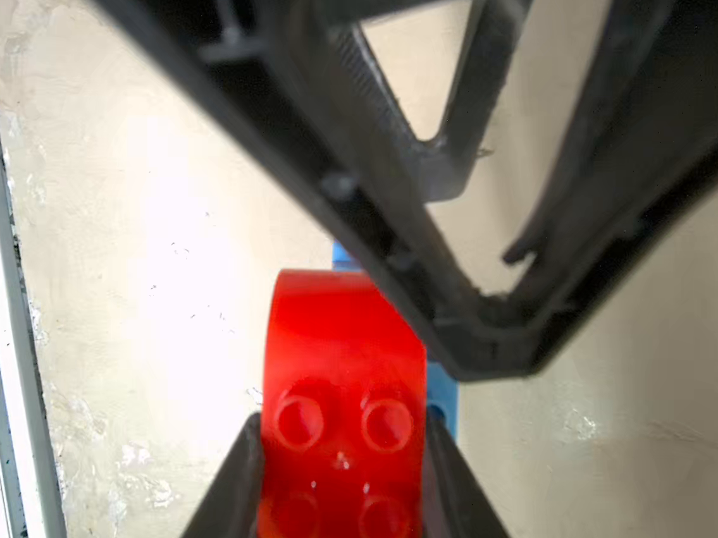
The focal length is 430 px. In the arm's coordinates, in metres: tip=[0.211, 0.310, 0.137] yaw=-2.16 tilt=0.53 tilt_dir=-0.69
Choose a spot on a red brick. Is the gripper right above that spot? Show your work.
Red brick: at (334, 345)
Spot straight below the gripper: (345, 452)
Error right in the picture: about -0.003 m
Error up in the picture: about 0.026 m
Picture right, in the arm's axes = (cos(yaw), sin(yaw)) = (cos(-2.16), sin(-2.16)) = (-0.556, -0.831)
Picture up, in the arm's axes = (-sin(yaw), cos(yaw)) = (0.831, -0.556)
Move = error right * picture right + error up * picture up = -0.003 * (-0.556, -0.831) + 0.026 * (0.831, -0.556) = (0.023, -0.012) m
Goal = tip + move = (0.211, 0.310) + (0.023, -0.012) = (0.234, 0.298) m
Distance to move = sqrt(0.023^2 + (-0.012)^2) = 0.026 m
Lined up (within 0.02 m)? 0.026 >= 0.02, so no
